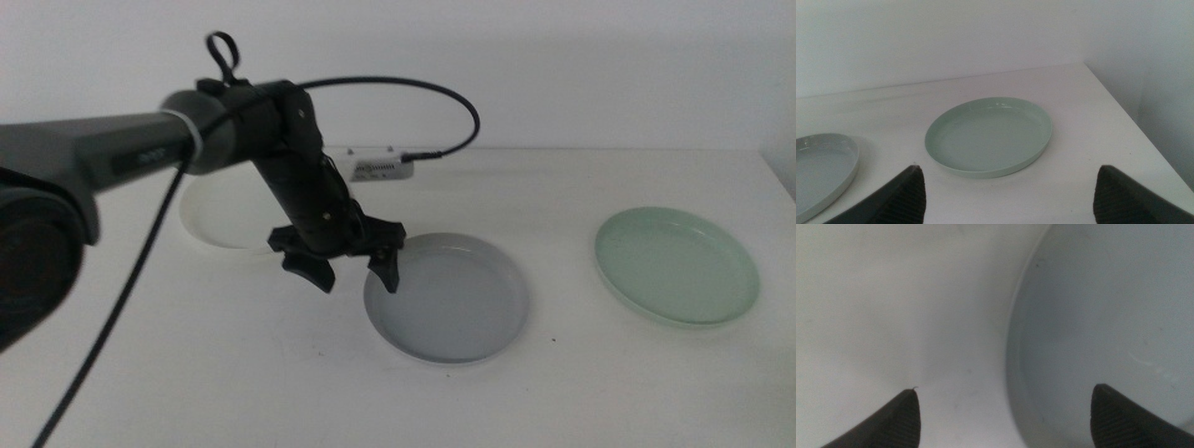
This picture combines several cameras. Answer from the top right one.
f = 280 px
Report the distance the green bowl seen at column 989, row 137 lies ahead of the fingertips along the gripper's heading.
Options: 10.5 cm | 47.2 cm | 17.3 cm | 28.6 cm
28.6 cm
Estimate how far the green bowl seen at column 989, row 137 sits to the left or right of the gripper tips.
Left by 1.6 cm.
